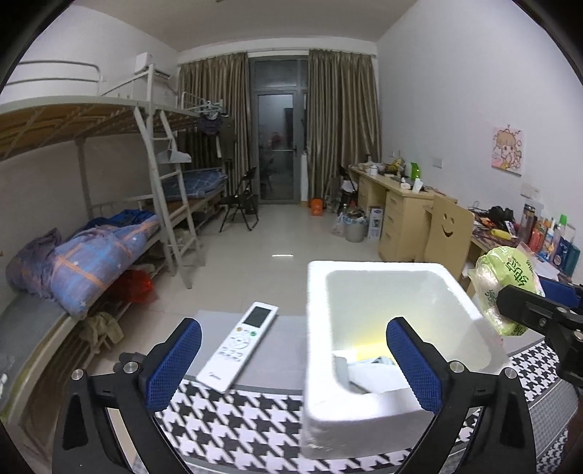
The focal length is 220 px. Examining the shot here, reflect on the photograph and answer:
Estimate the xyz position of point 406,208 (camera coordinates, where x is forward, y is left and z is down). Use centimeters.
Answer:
(153.6, -86.2, -34.8)

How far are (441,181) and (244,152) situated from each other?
282.1 centimetres

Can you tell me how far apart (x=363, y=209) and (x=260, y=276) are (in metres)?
1.544

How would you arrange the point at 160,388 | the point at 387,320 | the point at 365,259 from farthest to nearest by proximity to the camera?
the point at 365,259 > the point at 387,320 > the point at 160,388

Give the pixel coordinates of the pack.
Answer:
(499,267)

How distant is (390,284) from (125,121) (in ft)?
7.586

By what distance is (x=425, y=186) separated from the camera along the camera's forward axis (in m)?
1.925

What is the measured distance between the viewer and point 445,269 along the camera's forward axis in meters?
0.232

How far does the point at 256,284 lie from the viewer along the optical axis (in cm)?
176.8

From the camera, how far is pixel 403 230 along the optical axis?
63.84 inches

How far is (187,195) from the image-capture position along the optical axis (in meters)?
2.533

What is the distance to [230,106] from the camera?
289.2cm

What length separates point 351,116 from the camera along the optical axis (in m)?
2.986

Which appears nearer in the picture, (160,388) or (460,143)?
(160,388)

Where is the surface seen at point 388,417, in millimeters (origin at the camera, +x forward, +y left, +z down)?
(97, -56, 96)

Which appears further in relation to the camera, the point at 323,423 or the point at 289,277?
the point at 289,277

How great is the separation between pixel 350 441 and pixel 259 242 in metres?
2.386

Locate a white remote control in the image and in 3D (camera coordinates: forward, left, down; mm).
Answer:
(236, 346), at (308, 84, 138)

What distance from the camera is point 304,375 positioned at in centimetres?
28.6
